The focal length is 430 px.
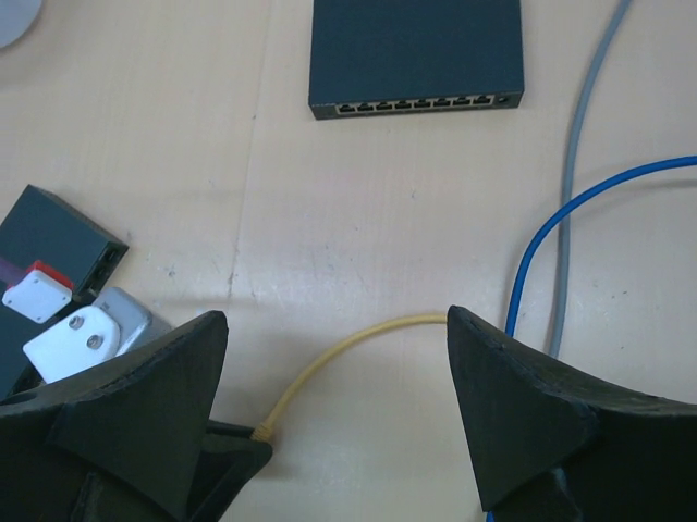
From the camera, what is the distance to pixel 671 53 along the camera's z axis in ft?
1.02

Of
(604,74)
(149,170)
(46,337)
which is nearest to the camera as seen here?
(46,337)

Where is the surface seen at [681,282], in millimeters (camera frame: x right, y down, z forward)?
(220, 12, 283)

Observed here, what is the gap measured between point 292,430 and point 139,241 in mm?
200

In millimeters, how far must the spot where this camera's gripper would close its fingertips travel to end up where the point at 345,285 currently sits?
174

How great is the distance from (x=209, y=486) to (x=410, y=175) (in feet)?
0.81

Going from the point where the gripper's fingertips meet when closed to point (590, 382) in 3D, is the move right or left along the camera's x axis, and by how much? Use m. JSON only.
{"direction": "right", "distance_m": 0.052}

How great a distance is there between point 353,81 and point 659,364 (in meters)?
0.29

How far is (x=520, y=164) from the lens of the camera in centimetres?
31.6

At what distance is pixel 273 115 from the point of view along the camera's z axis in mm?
359

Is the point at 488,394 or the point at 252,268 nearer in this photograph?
the point at 488,394

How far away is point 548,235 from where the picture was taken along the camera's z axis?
0.30 meters

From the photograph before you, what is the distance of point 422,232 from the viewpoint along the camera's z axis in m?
0.32

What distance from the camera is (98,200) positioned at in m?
0.37

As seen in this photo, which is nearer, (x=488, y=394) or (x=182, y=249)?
(x=488, y=394)

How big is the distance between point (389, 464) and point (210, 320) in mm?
213

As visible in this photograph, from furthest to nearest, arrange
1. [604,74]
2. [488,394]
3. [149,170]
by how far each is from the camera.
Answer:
[149,170]
[604,74]
[488,394]

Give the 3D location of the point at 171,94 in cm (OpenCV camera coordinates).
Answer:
(-16.0, -15.2, 38.1)

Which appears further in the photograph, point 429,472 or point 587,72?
point 587,72

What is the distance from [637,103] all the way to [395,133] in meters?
0.17

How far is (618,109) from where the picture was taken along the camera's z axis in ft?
1.02

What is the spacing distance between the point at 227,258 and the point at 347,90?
0.525 ft

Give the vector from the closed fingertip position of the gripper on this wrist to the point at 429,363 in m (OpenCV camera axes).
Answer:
(0.061, 0.051, 0.153)

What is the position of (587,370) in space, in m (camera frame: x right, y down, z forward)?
(0.158, 0.071, 0.284)

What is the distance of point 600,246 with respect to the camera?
295mm

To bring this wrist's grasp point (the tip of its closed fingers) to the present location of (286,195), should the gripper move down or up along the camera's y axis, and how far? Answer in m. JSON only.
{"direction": "up", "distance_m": 0.074}

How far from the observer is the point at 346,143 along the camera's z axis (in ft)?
1.12
